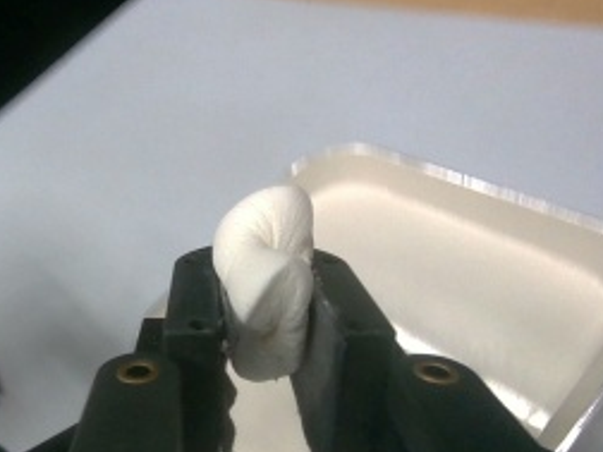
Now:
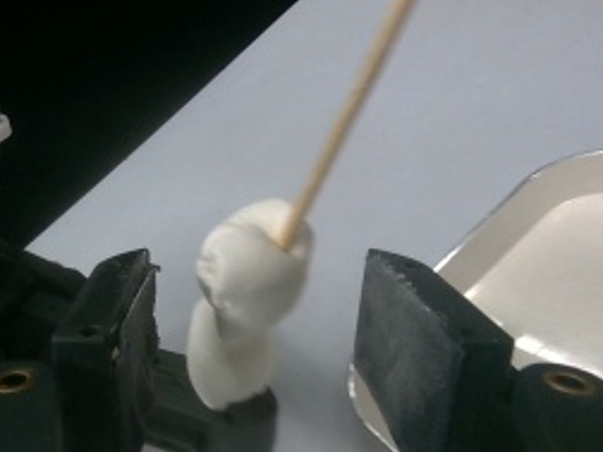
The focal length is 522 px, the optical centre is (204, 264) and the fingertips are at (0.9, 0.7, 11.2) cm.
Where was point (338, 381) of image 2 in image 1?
[123, 341]
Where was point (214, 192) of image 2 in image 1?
[51, 176]
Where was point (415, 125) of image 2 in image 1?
[222, 121]
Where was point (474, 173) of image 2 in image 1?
[261, 163]
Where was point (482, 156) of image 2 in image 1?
[268, 148]
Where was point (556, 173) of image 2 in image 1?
[311, 162]
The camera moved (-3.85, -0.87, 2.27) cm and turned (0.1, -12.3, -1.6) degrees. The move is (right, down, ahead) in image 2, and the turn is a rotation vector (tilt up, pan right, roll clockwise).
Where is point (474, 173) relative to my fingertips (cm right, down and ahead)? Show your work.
In image 1: (261, 163)
Lens distortion: small
With the camera's turn undone = (261, 163) rotated by (-0.1, 12.3, 1.6) degrees = (382, 162)
Parallax in x = 382 - 474 = -92 px
Pixels from centre = 382 - 204 = 178 px
Depth = (focal length * move right - pixels from centre * move ahead) / parallax = (522 * (-3.85) - 178 * 2.27) / (-92) = (-2009.7 - 404.06) / (-92) = -2413.76 / (-92) = 26.2 cm
Right of the camera ~ 13.7 cm
Down from the camera ~ -4.6 cm
Offset = (right, down, depth) - fingertips = (13.7, -4.6, 26.2) - (0.9, 0.7, 11.2) = (12.8, -5.3, 15.0) cm
If I closed now, would that point be between the fingertips? no
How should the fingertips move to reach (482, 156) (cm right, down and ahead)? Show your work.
In image 1: (268, 148)
Lens distortion: small
With the camera's turn undone = (268, 148) rotated by (-0.1, 12.3, 1.6) degrees = (390, 146)
Parallax in x = 390 - 482 = -92 px
Pixels from centre = 390 - 204 = 186 px
Depth = (focal length * move right - pixels from centre * move ahead) / parallax = (522 * (-3.85) - 186 * 2.27) / (-92) = (-2009.7 - 422.22) / (-92) = -2431.92 / (-92) = 26.4 cm
Right of the camera = (x - centre x) * depth / focal length = (482 - 204) * 26.4 / 522 = 14.1 cm
Down from the camera = (y - centre y) * depth / focal length = (156 - 264) * 26.4 / 522 = -5.5 cm
Offset = (right, down, depth) - fingertips = (14.1, -5.5, 26.4) - (0.9, 0.7, 11.2) = (13.2, -6.2, 15.2) cm
If I closed now, would that point be between the fingertips? no
